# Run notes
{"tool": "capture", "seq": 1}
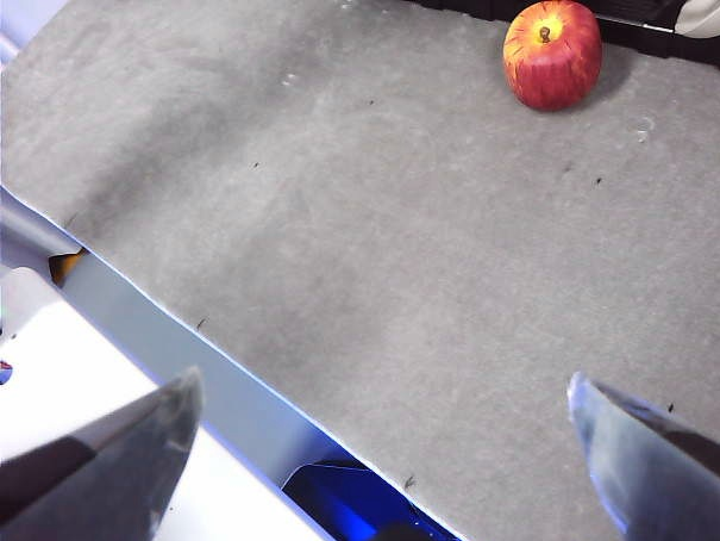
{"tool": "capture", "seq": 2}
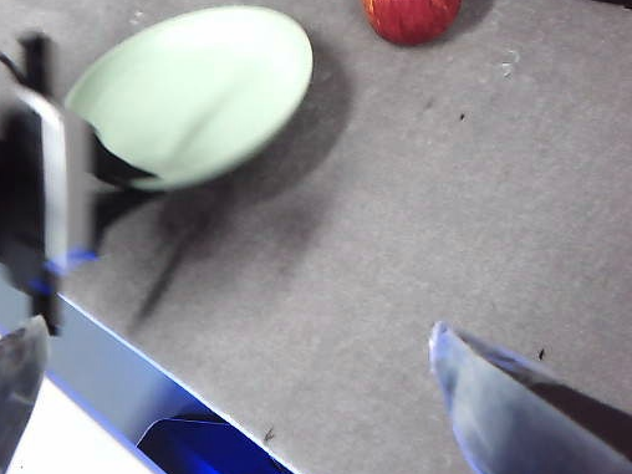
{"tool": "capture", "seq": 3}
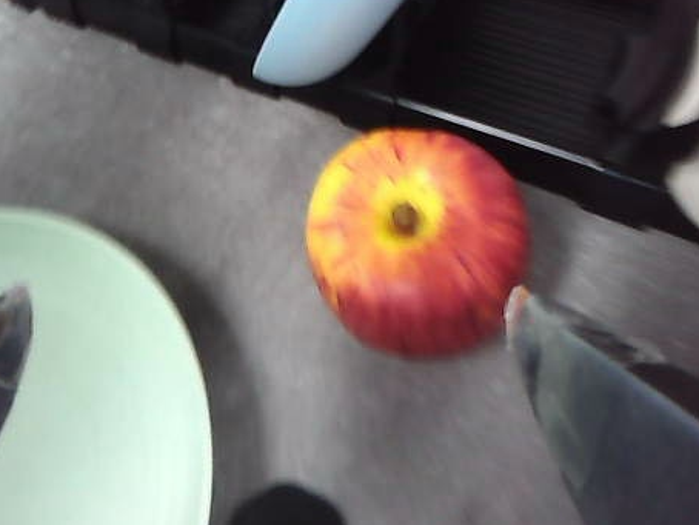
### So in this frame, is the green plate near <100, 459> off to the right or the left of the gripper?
left

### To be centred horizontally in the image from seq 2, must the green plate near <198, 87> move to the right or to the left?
right

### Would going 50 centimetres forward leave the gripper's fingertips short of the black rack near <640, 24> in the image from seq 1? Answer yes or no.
no

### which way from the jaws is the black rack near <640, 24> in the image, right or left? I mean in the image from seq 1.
right

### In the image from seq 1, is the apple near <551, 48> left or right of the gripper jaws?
right

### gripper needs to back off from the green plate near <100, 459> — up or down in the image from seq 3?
up

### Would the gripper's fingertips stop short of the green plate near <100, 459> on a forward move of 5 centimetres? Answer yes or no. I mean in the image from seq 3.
yes

